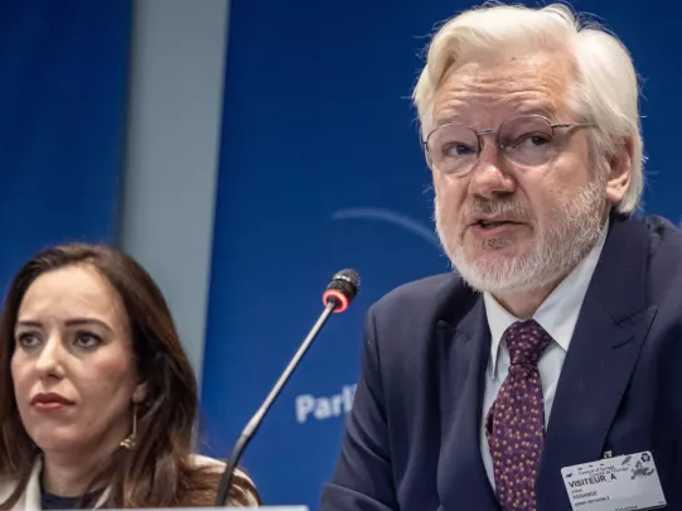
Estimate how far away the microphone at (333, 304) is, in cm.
309.2
